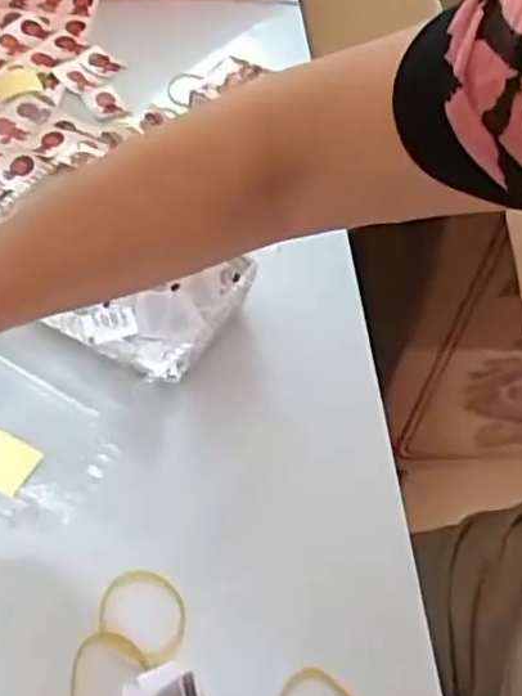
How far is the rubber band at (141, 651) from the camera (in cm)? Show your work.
Edge pixels: (142, 569), (142, 667)
Real size: about 4.9 cm
Size in pixels = 667 - 569 = 98 px
Focal length: about 790 px
Distance from the camera = focal length * real size / size in pixels = 790 * 4.9 / 98 = 39.5 cm
